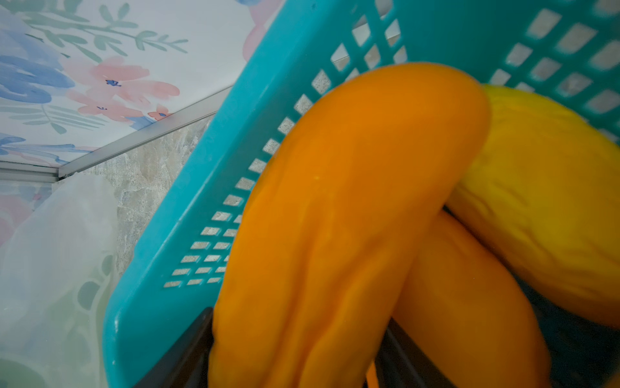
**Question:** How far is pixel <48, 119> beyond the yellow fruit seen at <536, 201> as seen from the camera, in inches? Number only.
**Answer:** 8.5

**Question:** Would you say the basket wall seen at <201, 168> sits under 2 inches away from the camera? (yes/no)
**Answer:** no

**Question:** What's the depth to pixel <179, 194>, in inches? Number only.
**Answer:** 3.9

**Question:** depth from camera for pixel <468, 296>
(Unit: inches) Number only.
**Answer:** 3.3

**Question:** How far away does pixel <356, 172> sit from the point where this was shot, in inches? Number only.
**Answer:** 2.4

